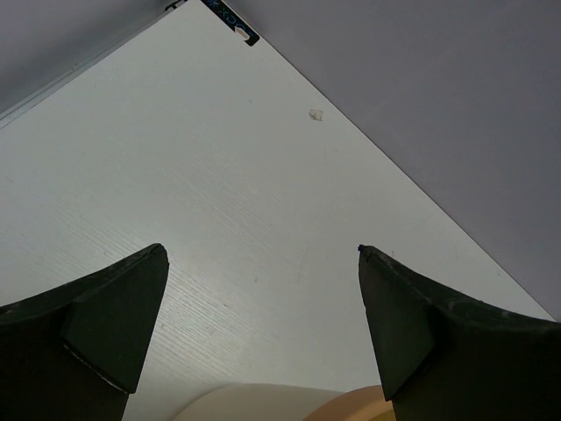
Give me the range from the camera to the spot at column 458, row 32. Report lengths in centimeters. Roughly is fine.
About 45 centimetres.
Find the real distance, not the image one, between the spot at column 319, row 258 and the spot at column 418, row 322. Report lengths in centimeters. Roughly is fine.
About 41 centimetres.
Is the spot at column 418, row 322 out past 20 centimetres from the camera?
No.
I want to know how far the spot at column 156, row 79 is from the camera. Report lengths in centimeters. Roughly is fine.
About 46 centimetres.
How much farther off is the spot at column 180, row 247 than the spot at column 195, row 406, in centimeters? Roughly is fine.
About 6 centimetres.
